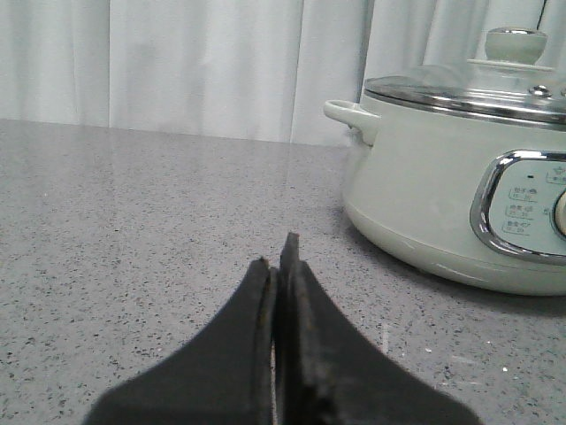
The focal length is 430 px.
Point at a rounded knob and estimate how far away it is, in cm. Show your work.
Pixel: (515, 43)
Edges: (514, 62), (517, 28)
Span in the image = sqrt((517 - 514)**2 + (62 - 28)**2) = 34 px
True span ~ 2.6 cm
Depth = focal length * true span / span in the image = 430 * 2.6 / 34 = 32.9 cm
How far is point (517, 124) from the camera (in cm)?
27.8
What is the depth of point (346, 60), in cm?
73.9
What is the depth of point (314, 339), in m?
0.08
